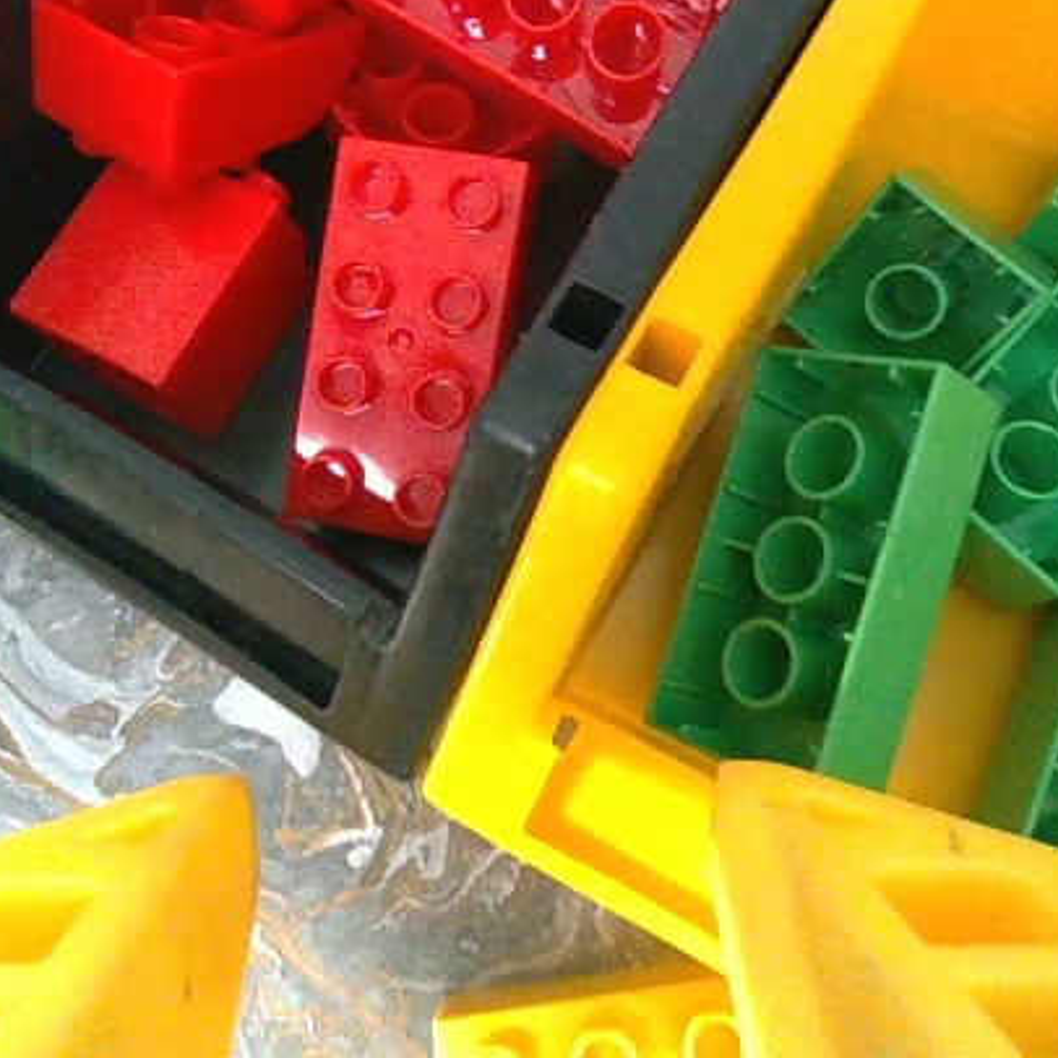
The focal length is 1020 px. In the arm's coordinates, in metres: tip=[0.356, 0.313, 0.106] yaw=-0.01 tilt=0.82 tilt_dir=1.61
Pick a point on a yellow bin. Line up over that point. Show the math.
Yellow bin: pixel (861, 95)
Going straight down, the gripper lands at: (502, 822)
Error right in the image ≈ 0.046 m
Error up in the image ≈ 0.080 m
Image right, in the arm's axes = (cos(yaw), sin(yaw)) = (cos(-0.01), sin(-0.01)) = (1.000, -0.010)
Image up, in the arm's axes = (-sin(yaw), cos(yaw)) = (0.010, 1.000)
Move = error right · image right + error up · image up = 0.046 · (1.000, -0.010) + 0.080 · (0.010, 1.000) = (0.047, 0.080) m
Goal = tip + move = (0.356, 0.313) + (0.047, 0.080) = (0.403, 0.393) m
Length of the move = √(0.047² + 0.080²) = 0.093 m
Lined up before the move (within 0.02 m)? 0.093 ≥ 0.02, so no
